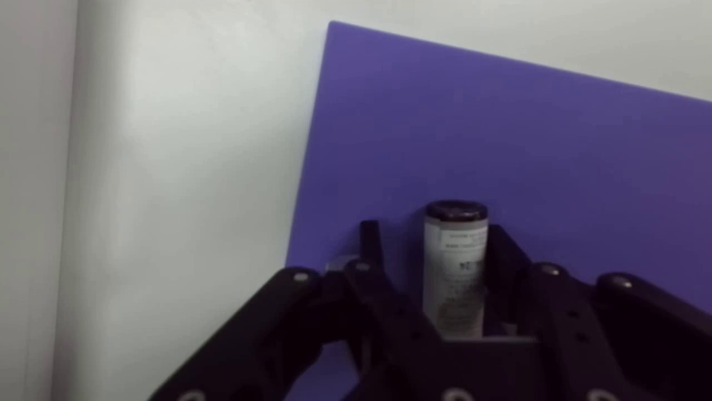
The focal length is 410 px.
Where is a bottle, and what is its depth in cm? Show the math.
Location: (455, 267)
Opposite edges: (423, 269), (484, 270)
Size in pixels = √((484 - 423)² + (270 - 269)²) = 61 px
Real size ≈ 2.3 cm
Distance = focal length · real size / size in pixels = 410 · 2.3 / 61 = 15.5 cm
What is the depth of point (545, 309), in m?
0.098
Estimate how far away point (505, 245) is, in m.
0.147
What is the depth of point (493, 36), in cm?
15.9
